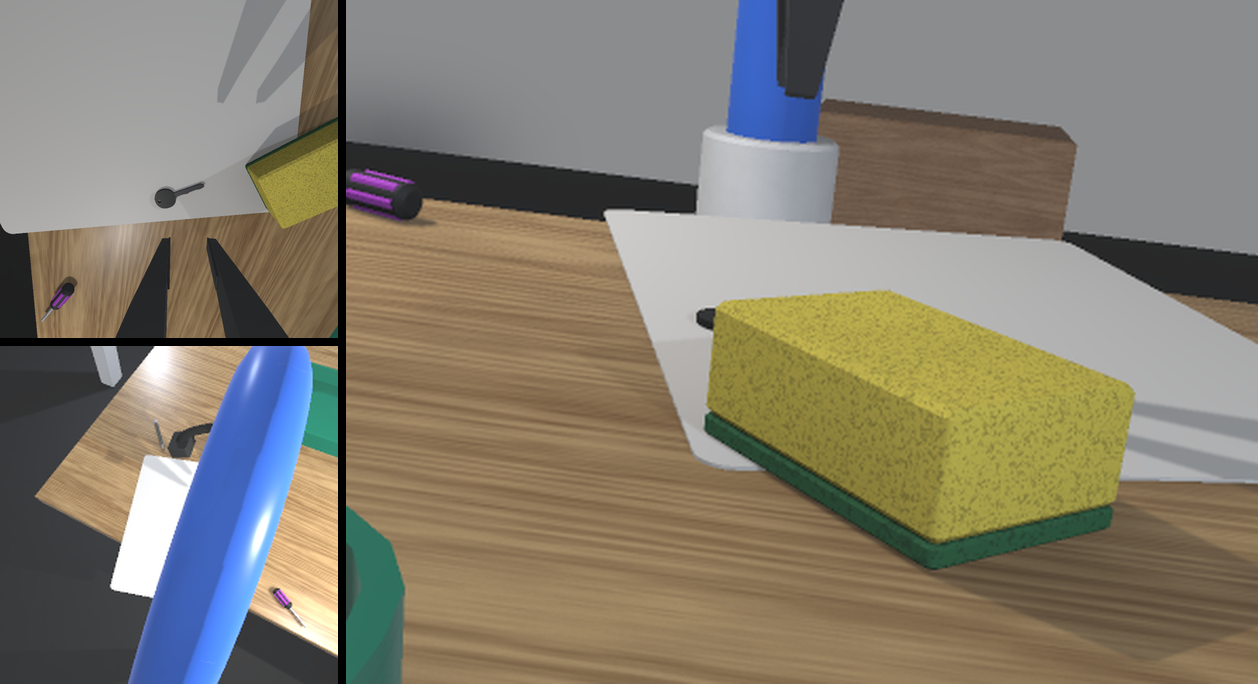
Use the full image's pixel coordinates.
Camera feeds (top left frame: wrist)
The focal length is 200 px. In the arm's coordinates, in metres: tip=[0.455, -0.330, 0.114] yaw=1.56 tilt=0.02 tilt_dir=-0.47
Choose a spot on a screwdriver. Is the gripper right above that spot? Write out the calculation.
Screwdriver: at (60, 298)
Spot straight below the gripper: (184, 188)
Offset right in the image ≈ -0.164 m
Offset up in the image ≈ -0.157 m
Image right, in the arm's axes = (cos(yaw), sin(yaw)) = (cos(1.56), sin(1.56)) = (0.011, 1.000)
Image up, in the arm's axes = (-sin(yaw), cos(yaw)) = (-1.000, 0.011)
Move = offset right × image right + offset up × image up = -0.164 × (0.011, 1.000) + (-0.157) × (-1.000, 0.011) = (0.155, -0.166) m
New position = tip + move = (0.455, -0.330) + (0.155, -0.166) = (0.610, -0.496) m
Length of the move = √(0.155² + (-0.166)²) = 0.227 m
Lined up (within 0.02 m)? 0.227 ≥ 0.02, so no
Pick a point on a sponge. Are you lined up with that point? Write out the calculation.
Sponge: at (299, 176)
Spot straight below the gripper: (184, 188)
Offset right in the image ≈ 0.097 m
Offset up in the image ≈ 0.030 m
Image right, in the arm's axes = (cos(yaw), sin(yaw)) = (cos(1.56), sin(1.56)) = (0.011, 1.000)
Image up, in the arm's axes = (-sin(yaw), cos(yaw)) = (-1.000, 0.011)
Move = offset right × image right + offset up × image up = 0.097 × (0.011, 1.000) + 0.030 × (-1.000, 0.011) = (-0.029, 0.097) m
New position = tip + move = (0.455, -0.330) + (-0.029, 0.097) = (0.426, -0.233) m
Length of the move = √((-0.029)² + 0.097²) = 0.101 m
Lined up (within 0.02 m)? 0.101 ≥ 0.02, so no
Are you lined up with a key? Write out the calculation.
Key: at (172, 196)
Spot straight below the gripper: (184, 188)
Offset right in the image ≈ -0.014 m
Offset up in the image ≈ -0.009 m
Image right, in the arm's axes = (cos(yaw), sin(yaw)) = (cos(1.56), sin(1.56)) = (0.011, 1.000)
Image up, in the arm's axes = (-sin(yaw), cos(yaw)) = (-1.000, 0.011)
Move = offset right × image right + offset up × image up = -0.014 × (0.011, 1.000) + (-0.009) × (-1.000, 0.011) = (0.009, -0.014) m
New position = tip + move = (0.455, -0.330) + (0.009, -0.014) = (0.464, -0.344) m
Length of the move = √(0.009² + (-0.014)²) = 0.017 m
Lined up (within 0.02 m)? 0.017 < 0.02, so yes
